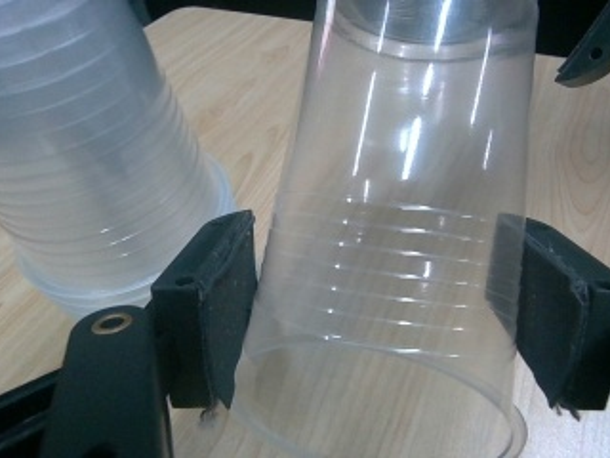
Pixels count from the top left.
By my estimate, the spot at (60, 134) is 10 cm from the camera.
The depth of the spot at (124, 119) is 11 cm.
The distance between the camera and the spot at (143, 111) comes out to 11 cm.
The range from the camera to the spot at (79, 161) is 10 cm.
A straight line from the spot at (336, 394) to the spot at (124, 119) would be 14 cm long.
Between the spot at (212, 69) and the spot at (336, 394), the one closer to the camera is the spot at (336, 394).
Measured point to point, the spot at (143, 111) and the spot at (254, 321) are 6 cm apart.
